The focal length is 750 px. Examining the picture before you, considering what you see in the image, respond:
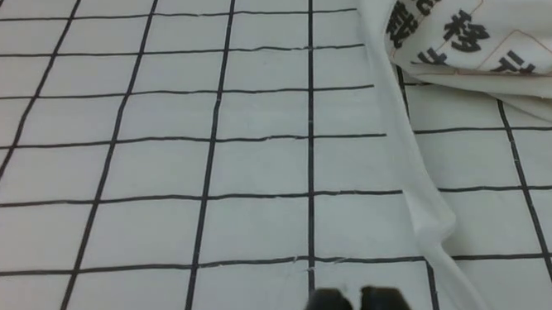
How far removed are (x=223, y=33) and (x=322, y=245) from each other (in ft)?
0.569

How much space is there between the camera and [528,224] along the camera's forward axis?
0.307 metres

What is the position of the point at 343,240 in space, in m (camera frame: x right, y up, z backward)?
(0.028, -0.036, -0.309)

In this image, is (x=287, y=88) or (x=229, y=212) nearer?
(x=229, y=212)

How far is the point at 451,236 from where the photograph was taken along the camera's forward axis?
30.6 centimetres

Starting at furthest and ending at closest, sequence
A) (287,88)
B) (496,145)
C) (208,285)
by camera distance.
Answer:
1. (287,88)
2. (496,145)
3. (208,285)

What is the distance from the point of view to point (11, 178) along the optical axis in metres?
0.354

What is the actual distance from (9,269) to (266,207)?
10.7 cm

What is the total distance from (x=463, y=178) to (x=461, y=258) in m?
0.047

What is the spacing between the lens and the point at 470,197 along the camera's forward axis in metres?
0.322

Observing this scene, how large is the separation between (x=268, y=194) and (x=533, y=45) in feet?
0.437

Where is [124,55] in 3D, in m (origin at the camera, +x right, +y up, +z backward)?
(-0.083, 0.055, -0.423)

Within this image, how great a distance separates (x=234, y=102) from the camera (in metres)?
0.386

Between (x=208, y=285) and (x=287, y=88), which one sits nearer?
(x=208, y=285)

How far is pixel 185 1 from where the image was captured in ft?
1.524

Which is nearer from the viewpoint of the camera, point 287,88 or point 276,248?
point 276,248

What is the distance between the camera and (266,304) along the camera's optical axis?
28.8 centimetres

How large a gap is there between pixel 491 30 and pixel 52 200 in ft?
0.679

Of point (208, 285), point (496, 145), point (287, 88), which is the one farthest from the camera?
point (287, 88)

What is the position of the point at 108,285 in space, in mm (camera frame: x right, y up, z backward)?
(-66, -52, -302)

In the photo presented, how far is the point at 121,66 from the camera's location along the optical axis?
41.7 centimetres

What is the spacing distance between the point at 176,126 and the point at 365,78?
0.334 feet

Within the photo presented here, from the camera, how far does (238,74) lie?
0.404 meters
